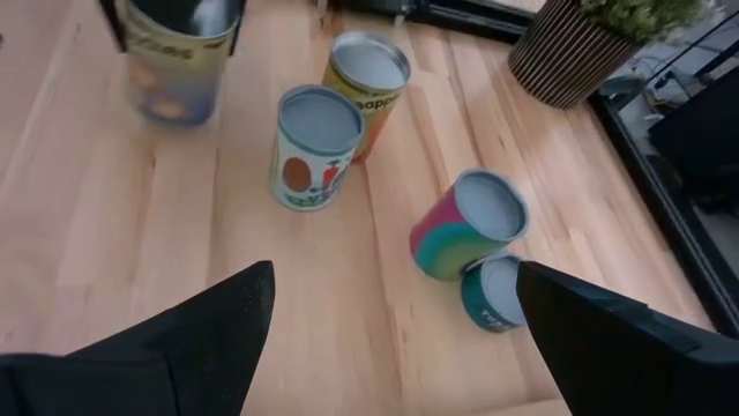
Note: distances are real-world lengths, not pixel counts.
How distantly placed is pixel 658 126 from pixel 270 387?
2.831 m

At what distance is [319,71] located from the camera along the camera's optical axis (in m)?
0.422

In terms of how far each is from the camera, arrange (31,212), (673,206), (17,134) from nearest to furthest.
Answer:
(31,212)
(17,134)
(673,206)

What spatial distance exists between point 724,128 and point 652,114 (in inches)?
22.73

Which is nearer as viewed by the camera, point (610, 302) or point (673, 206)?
point (610, 302)

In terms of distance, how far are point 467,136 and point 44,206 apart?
1.318 feet

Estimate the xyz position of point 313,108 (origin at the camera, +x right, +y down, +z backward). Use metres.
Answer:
(-0.040, -0.077, -0.281)

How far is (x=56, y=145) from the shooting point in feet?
0.940

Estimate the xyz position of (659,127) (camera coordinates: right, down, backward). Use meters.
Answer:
(1.798, -0.511, -2.270)

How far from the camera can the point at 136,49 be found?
0.242 m

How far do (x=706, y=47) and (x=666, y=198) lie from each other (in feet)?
11.448

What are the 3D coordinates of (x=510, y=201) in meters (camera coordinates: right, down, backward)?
(0.116, -0.008, -0.301)

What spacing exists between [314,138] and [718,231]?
2669 mm

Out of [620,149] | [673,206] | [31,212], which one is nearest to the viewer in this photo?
[31,212]

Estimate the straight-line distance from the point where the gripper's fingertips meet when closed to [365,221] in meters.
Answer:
0.232

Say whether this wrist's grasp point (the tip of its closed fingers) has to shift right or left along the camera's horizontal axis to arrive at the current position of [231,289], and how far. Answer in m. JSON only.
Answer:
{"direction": "left", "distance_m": 0.041}

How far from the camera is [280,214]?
0.317 metres

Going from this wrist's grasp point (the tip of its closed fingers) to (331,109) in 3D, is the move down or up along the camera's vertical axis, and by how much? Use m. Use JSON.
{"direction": "up", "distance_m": 0.096}

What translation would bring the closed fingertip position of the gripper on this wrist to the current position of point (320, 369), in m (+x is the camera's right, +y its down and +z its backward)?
(-0.044, 0.094, -0.157)

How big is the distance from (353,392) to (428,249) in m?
0.125

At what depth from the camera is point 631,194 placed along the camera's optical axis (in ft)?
1.619

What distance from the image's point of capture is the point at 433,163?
0.405 meters

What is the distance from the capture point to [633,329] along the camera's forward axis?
67mm

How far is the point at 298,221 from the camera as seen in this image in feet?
1.048

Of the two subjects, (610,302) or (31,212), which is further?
(31,212)

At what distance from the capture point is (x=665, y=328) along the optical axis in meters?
0.066

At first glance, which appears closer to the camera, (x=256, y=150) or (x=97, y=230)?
(x=97, y=230)
